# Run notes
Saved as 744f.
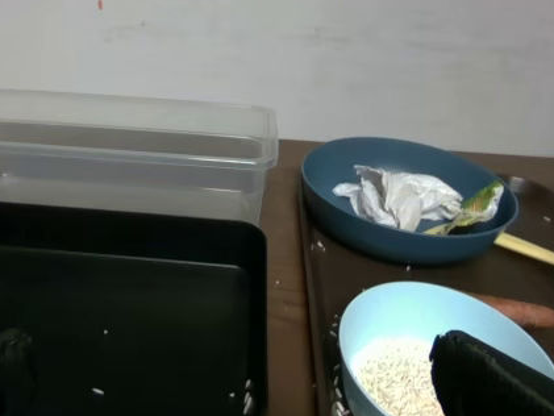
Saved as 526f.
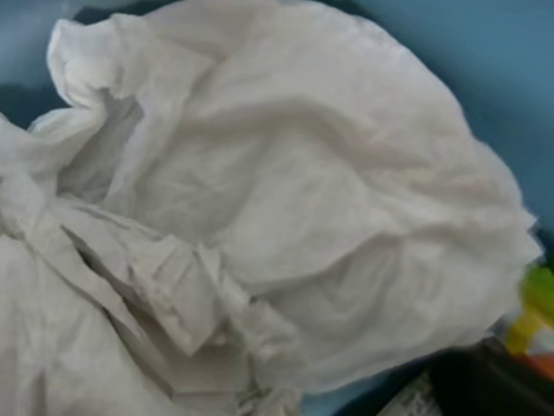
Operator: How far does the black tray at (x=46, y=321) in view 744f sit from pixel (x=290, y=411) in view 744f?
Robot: 0.179 meters
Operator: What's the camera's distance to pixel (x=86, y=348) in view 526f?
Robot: 0.063 meters
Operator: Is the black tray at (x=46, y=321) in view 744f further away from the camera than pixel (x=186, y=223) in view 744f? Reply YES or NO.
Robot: NO
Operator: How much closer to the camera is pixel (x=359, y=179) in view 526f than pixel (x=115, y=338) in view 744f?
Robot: 0.204 meters
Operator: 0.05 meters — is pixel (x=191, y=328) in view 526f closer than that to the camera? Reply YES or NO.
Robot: NO
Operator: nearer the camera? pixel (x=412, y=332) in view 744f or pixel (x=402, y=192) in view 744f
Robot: pixel (x=412, y=332) in view 744f
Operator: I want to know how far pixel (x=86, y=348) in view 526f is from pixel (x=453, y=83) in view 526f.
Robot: 0.102 meters
